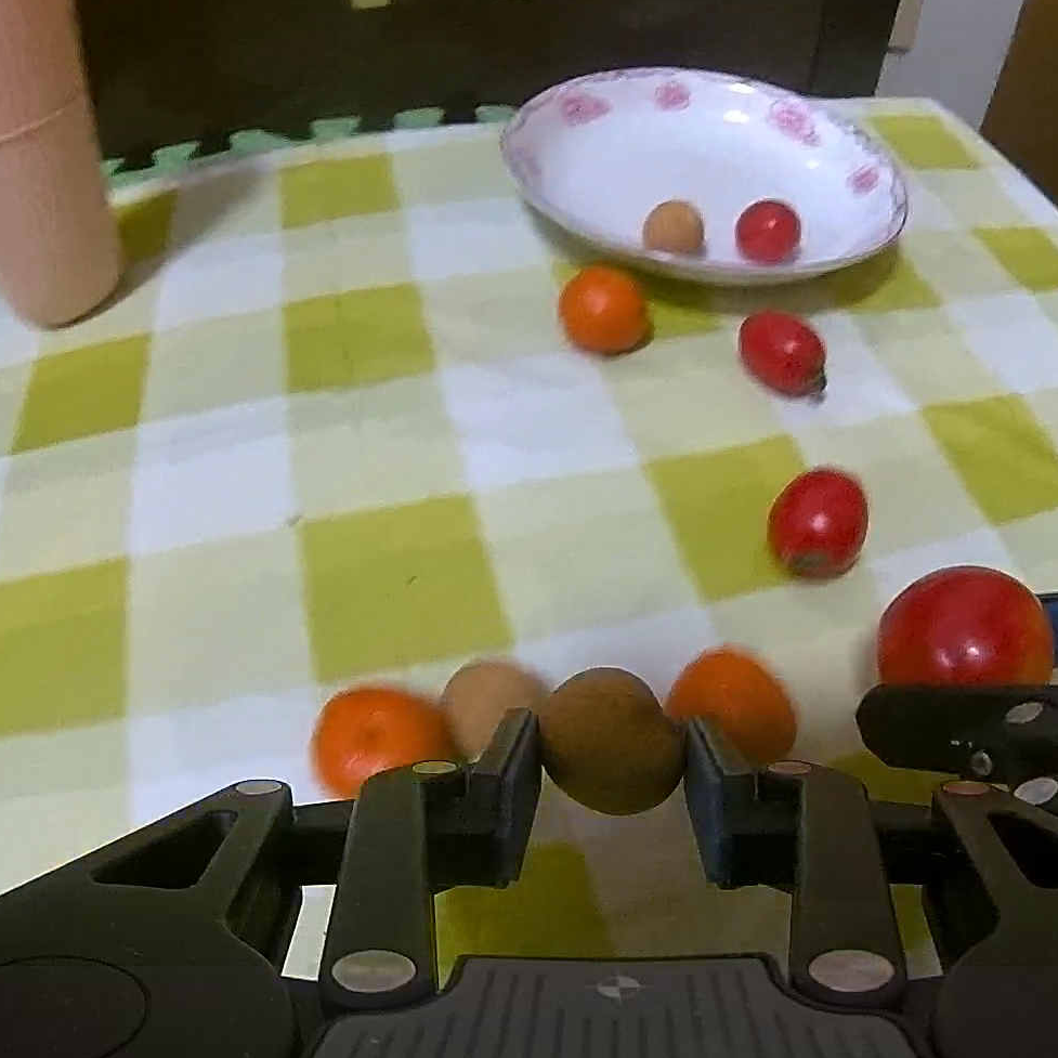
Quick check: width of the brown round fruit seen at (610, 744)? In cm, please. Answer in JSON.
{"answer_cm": 2.4}

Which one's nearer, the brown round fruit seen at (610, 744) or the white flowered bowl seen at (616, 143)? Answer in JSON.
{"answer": "brown round fruit"}

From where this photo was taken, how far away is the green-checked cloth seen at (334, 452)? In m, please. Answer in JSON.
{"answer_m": 0.253}

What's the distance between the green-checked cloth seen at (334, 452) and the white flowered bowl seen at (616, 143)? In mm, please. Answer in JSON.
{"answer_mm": 225}

